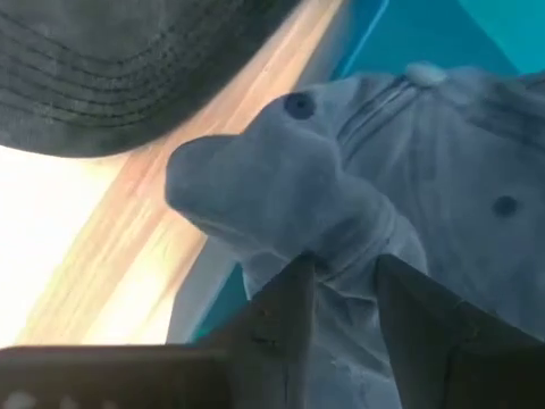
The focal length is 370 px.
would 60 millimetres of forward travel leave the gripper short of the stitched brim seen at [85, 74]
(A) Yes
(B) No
B
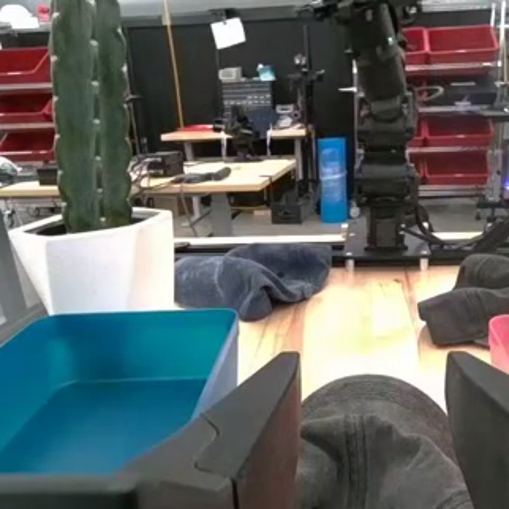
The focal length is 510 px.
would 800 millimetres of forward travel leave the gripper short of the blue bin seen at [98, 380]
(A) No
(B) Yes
A
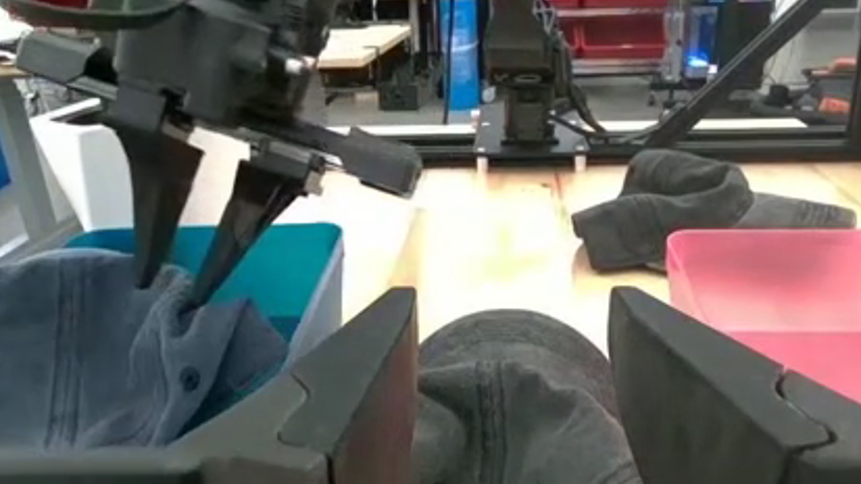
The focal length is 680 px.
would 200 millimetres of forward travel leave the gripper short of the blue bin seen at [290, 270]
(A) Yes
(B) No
A
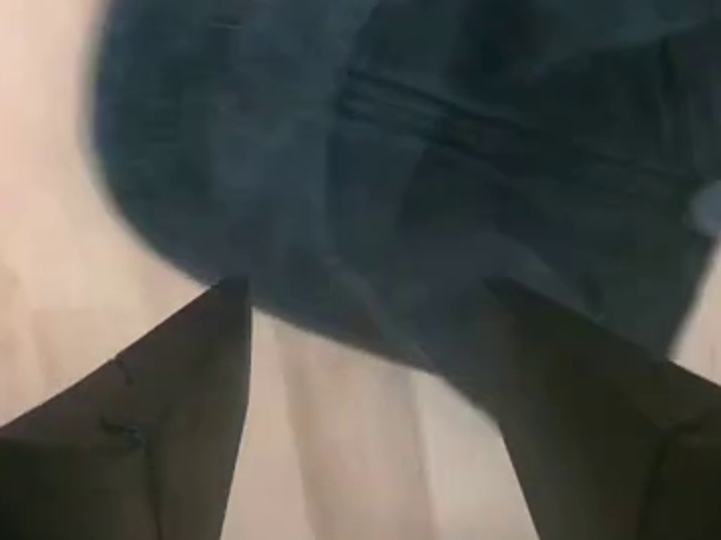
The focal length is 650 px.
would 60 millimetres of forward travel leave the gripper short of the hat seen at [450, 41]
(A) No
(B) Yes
B
